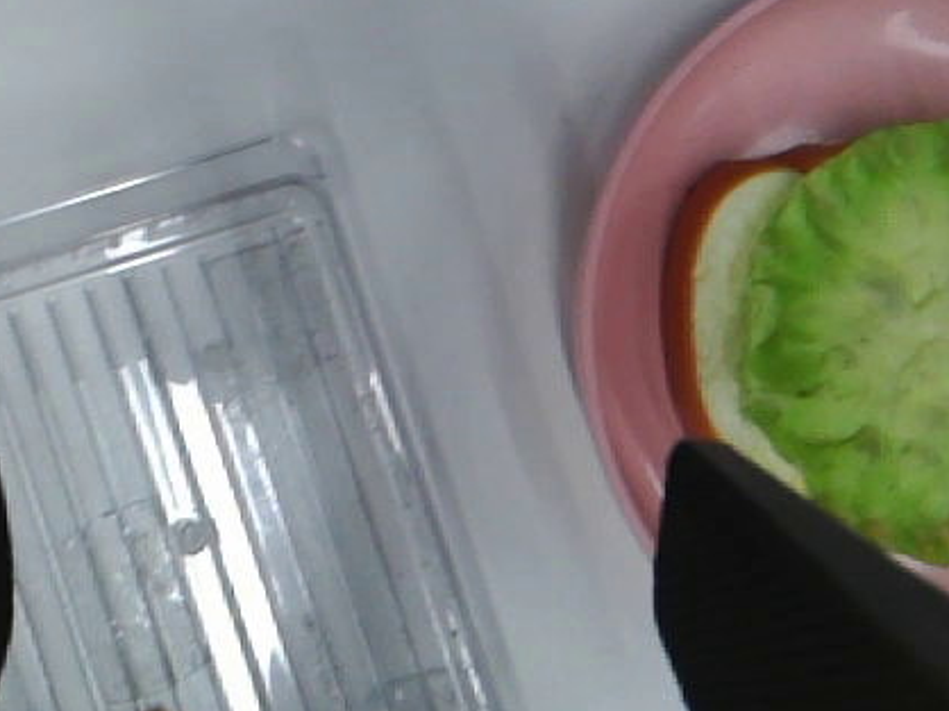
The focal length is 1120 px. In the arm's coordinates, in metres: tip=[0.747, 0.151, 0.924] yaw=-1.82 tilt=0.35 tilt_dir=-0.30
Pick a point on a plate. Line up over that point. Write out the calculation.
Plate: at (916, 30)
Where the gripper would land: (303, 336)
Gap right in the picture ≈ 0.167 m
Gap up in the picture ≈ 0.087 m
Picture right, in the arm's axes = (cos(yaw), sin(yaw)) = (cos(-1.82), sin(-1.82)) = (-0.247, -0.969)
Picture up, in the arm's axes = (-sin(yaw), cos(yaw)) = (0.969, -0.247)
Move = gap right * picture right + gap up * picture up = 0.167 * (-0.247, -0.969) + 0.087 * (0.969, -0.247) = (0.043, -0.183) m
Target = tip + move = (0.747, 0.151) + (0.043, -0.183) = (0.790, -0.032) m
Distance to move = sqrt(0.043^2 + (-0.183)^2) = 0.188 m
Lined up to begin with (within 0.02 m)? 0.188 >= 0.02, so no
